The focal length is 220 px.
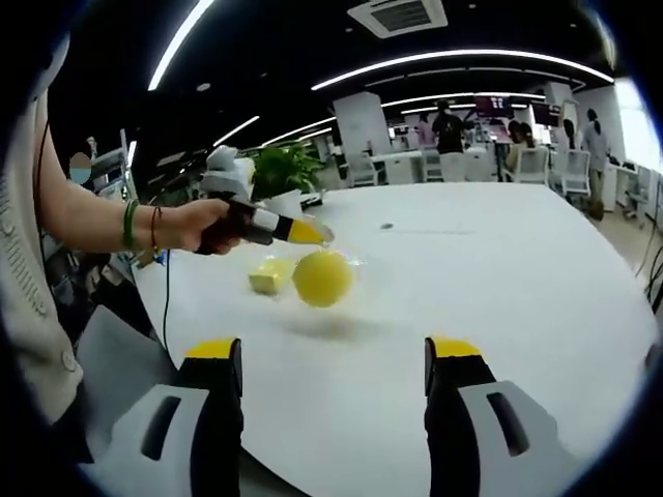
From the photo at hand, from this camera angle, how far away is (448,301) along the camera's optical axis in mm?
295

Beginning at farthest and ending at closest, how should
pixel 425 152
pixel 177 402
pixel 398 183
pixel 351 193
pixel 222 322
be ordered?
pixel 398 183 → pixel 425 152 → pixel 351 193 → pixel 222 322 → pixel 177 402

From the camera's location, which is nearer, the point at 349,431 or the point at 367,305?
the point at 349,431

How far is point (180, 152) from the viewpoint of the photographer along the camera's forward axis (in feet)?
14.519

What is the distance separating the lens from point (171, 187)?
4.684 meters

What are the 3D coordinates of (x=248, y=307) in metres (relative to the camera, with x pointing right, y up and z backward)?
(-0.172, -0.126, -0.409)

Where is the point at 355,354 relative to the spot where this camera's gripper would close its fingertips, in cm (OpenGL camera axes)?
(1.8, -8.7, -13.0)

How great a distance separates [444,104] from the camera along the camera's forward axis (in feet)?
7.042

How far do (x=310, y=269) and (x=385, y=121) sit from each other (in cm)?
607.9

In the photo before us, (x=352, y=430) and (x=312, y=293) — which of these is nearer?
(x=352, y=430)

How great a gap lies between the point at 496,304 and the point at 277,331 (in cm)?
34.8

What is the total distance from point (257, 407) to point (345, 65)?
463.8 centimetres

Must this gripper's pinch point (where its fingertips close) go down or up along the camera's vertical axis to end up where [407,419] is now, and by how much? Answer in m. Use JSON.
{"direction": "down", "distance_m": 0.119}

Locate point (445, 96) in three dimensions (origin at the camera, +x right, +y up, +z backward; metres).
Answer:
(3.033, 3.983, -4.294)

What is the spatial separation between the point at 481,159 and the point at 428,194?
7.919 ft

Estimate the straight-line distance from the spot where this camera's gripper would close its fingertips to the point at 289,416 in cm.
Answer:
16.1

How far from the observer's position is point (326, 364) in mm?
251

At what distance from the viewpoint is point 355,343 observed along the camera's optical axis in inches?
10.87

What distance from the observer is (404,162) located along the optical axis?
2948 millimetres

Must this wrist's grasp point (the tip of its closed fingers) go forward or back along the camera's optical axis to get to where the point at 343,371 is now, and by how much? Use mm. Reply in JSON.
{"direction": "forward", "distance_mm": 110}

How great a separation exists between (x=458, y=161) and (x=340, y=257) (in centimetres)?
279.9

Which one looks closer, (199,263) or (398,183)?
(199,263)

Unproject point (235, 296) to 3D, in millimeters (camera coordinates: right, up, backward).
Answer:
(-223, -118, -457)

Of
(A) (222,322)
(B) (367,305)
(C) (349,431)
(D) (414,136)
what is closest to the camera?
(C) (349,431)

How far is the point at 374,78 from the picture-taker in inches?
162.04

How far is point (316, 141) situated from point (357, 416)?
19.675 feet

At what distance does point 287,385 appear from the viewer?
230mm
